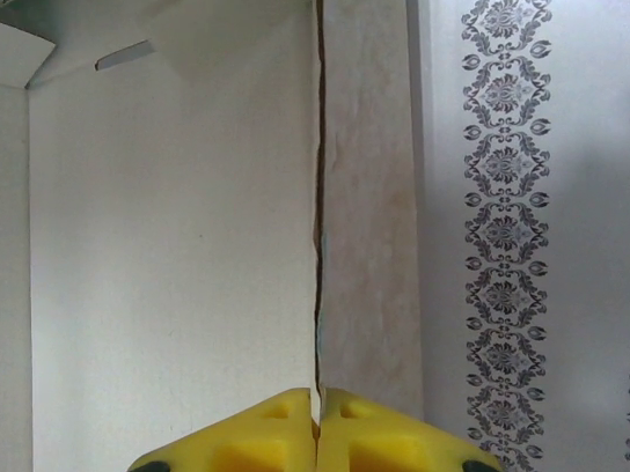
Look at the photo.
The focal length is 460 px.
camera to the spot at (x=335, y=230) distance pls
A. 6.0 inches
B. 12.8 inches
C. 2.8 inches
B
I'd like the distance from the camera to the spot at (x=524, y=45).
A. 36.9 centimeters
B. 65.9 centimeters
A
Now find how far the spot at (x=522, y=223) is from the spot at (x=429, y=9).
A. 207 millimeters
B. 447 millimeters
A
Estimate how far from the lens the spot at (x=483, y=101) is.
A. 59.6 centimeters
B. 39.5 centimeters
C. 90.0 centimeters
B
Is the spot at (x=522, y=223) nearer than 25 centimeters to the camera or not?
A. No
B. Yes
A
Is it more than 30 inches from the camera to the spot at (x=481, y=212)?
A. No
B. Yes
A
